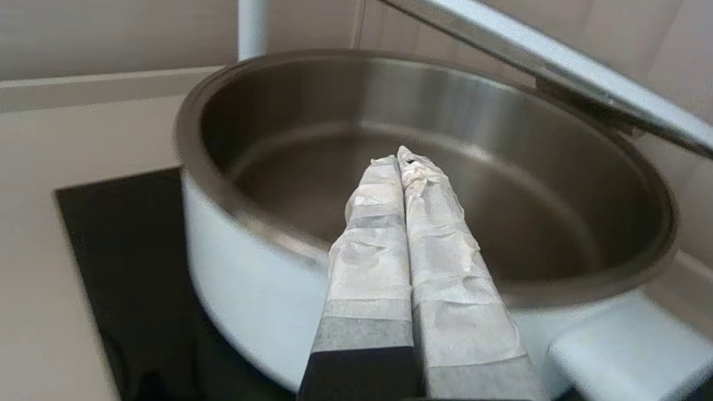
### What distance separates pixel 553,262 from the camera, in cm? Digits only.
35.4

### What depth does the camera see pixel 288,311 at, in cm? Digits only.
22.2

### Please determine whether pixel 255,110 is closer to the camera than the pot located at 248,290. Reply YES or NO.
NO

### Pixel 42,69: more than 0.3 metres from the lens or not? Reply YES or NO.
YES

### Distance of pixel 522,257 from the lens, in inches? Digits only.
14.4

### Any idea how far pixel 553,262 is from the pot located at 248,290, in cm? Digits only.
24.0

